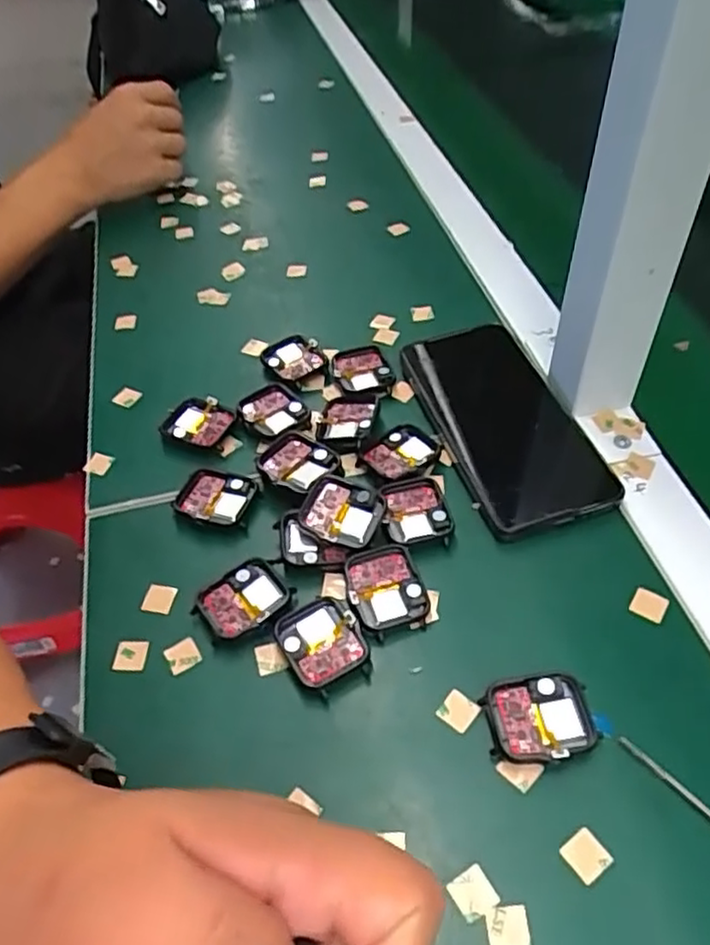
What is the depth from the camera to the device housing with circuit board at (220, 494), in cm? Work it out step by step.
Edge pixels: (179, 491), (251, 505)
Real size across the view ≈ 4.3 cm
Apparent size = sqrt((251 - 179)^2 + (505 - 491)^2) = 73 px
Focal length ≈ 690 px
Distance from the camera = focal length * real size / apparent size = 690 * 4.3 / 73 = 40.6 cm
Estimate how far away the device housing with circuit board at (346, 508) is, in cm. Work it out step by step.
Edge pixels: (304, 500), (378, 526)
Real size across the view ≈ 4.3 cm
Apparent size = sqrt((378 - 304)^2 + (526 - 500)^2) = 78 px
Distance from the camera = focal length * real size / apparent size = 690 * 4.3 / 78 = 38.0 cm
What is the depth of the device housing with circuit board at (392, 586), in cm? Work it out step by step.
Edge pixels: (357, 553), (381, 638)
Real size across the view ≈ 4.5 cm
Apparent size = sqrt((381 - 357)^2 + (638 - 553)^2) = 88 px
Distance from the camera = focal length * real size / apparent size = 690 * 4.5 / 88 = 35.3 cm
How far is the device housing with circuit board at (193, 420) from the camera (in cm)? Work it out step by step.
Edge pixels: (161, 423), (234, 423)
Real size across the view ≈ 4.7 cm
Apparent size = 234 - 161 = 73 px
Distance from the camera = focal length * real size / apparent size = 690 * 4.7 / 73 = 44.4 cm
